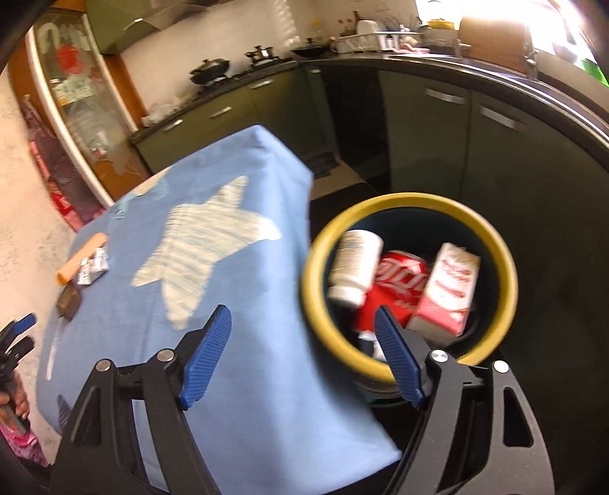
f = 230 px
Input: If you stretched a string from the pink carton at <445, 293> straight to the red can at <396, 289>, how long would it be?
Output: About 5.9 centimetres.
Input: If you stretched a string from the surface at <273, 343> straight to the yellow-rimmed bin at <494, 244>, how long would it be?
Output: About 25.1 centimetres.
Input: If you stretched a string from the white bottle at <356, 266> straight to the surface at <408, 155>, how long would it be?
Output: About 68.2 centimetres.
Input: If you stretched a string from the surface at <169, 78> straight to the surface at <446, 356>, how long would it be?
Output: About 223.1 centimetres.
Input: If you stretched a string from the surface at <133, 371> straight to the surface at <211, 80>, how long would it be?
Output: About 185.7 centimetres.
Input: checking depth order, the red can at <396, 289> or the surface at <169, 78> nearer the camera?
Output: The red can at <396, 289>.
